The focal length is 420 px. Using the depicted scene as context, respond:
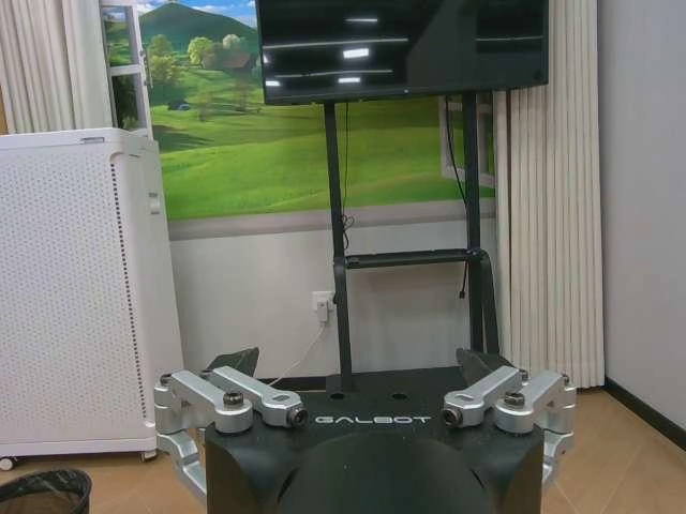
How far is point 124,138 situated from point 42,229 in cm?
36.9

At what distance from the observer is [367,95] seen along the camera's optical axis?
4.670 ft

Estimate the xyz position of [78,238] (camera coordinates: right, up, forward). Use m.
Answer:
(-0.772, 0.064, 1.244)

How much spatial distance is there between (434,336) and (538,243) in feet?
1.830

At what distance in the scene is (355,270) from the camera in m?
1.750

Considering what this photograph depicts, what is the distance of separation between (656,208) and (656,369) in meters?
0.525

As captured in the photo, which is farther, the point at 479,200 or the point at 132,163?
the point at 479,200

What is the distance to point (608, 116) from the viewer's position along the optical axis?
149.7 cm

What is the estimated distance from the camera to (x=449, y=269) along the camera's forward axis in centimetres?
173.0

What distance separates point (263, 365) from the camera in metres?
1.823

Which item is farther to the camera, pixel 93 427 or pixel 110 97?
pixel 110 97

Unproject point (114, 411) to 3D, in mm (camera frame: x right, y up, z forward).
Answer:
(-704, -479, 1312)

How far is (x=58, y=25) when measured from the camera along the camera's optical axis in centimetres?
153.3

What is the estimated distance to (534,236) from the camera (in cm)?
156.0

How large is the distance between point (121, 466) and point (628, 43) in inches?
84.68

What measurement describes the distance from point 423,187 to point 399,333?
2.018ft

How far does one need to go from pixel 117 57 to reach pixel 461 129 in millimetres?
1404

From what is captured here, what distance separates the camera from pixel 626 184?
1429 millimetres

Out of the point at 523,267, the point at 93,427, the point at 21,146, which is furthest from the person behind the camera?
the point at 523,267

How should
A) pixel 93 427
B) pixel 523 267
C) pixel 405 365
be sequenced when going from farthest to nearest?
pixel 405 365
pixel 523 267
pixel 93 427

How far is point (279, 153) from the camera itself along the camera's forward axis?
5.579ft

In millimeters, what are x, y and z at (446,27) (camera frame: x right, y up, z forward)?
(358, 769, 1380)

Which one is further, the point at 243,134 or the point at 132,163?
the point at 243,134
